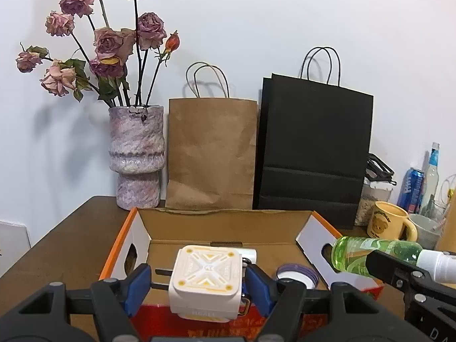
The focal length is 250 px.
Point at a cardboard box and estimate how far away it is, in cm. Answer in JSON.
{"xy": [151, 237], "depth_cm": 44.2}
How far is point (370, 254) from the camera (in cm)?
14.9
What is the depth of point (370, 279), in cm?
25.7
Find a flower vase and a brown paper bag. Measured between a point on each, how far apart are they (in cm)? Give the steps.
Flower vase: at (137, 151), depth ~ 50.7 cm
Brown paper bag: at (211, 133), depth ~ 54.6 cm
Gap in the image plane ~ 16.6 cm
Depth gap = 54.6 - 50.7 = 3.9 cm
Total distance = sqrt(gap in the image plane**2 + depth gap**2) = sqrt(16.6**2 + 3.9**2) = 17.1 cm
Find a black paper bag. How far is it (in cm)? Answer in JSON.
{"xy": [314, 128], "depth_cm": 47.4}
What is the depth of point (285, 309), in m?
0.08
